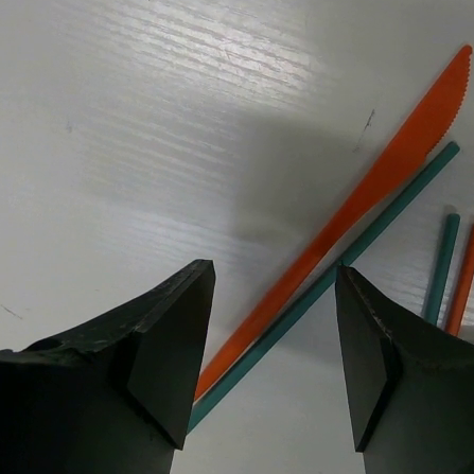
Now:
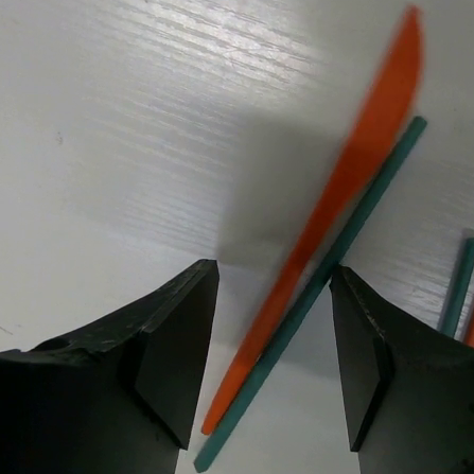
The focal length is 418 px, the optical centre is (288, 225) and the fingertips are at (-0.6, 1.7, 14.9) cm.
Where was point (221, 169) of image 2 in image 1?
[221, 154]
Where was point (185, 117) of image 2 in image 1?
[185, 106]
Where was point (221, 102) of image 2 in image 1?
[218, 91]
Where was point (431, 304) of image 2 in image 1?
[416, 279]
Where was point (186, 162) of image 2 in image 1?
[188, 149]
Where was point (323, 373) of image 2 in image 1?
[321, 359]
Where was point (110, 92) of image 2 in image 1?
[116, 83]
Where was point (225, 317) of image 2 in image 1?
[225, 299]
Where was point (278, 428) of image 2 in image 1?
[272, 410]
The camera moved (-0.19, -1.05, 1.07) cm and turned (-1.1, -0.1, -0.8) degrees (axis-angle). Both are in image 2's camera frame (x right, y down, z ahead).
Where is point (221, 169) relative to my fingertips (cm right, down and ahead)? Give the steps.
Match in image 1: (221, 154)
Lens distortion: small
With the camera's turn undone = (221, 154) rotated by (1.1, 0.1, 0.8) degrees = (223, 145)
Shift in y = 145 - 169 = -24 px
Pixels from centre = 145 - 225 = -80 px
Depth = (focal length * move down - pixels from centre * move ahead) / shift = (418 * (-1.05) - (-80) * 1.07) / (-24) = (-438.9 - (-85.6)) / (-24) = -353.3 / (-24) = 14.7 cm
Right of the camera = (x - centre x) * depth / focal length = (221 - 288) * 14.7 / 418 = -2.4 cm
Down from the camera = (y - centre y) * depth / focal length = (169 - 225) * 14.7 / 418 = -2.0 cm
From the fingertips = (right, down, depth) - fingertips = (-2.4, -2.0, 14.7) - (-0.6, 1.7, 14.9) = (-1.8, -3.7, -0.2) cm
Between the fingers? no
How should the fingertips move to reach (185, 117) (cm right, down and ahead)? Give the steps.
Match in image 1: (185, 106)
Lens distortion: small
With the camera's turn undone = (185, 106) rotated by (1.1, 0.1, 0.8) degrees = (187, 96)
Shift in y = 96 - 117 = -21 px
Pixels from centre = 96 - 225 = -129 px
Depth = (focal length * move down - pixels from centre * move ahead) / shift = (418 * (-1.05) - (-129) * 1.07) / (-21) = (-438.9 - (-138.03)) / (-21) = -300.87 / (-21) = 14.3 cm
Right of the camera = (x - centre x) * depth / focal length = (185 - 288) * 14.3 / 418 = -3.5 cm
Down from the camera = (y - centre y) * depth / focal length = (117 - 225) * 14.3 / 418 = -3.7 cm
From the fingertips = (right, down, depth) - fingertips = (-3.5, -3.7, 14.3) - (-0.6, 1.7, 14.9) = (-2.9, -5.4, -0.6) cm
Between the fingers? no
